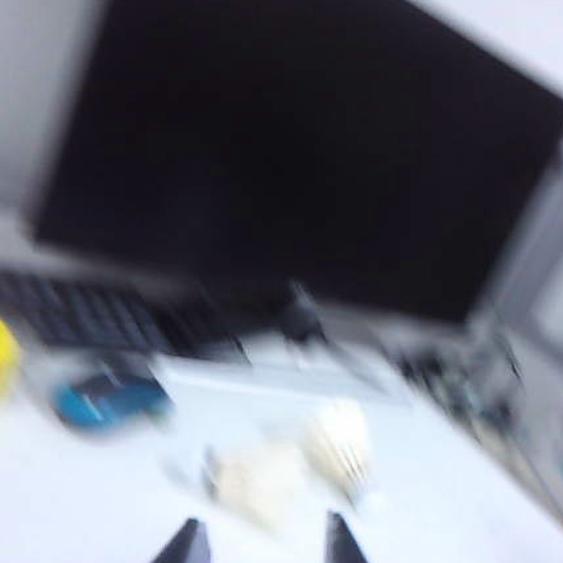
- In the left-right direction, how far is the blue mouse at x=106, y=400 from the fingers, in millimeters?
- For the blue mouse at x=106, y=400: 152 mm to the left.
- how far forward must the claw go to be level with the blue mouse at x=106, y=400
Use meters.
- About 0.275 m.
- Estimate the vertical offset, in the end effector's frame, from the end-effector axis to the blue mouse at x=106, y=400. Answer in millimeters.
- The up/down move of the end effector in its own frame that lines it up with the blue mouse at x=106, y=400 is 198 mm down.
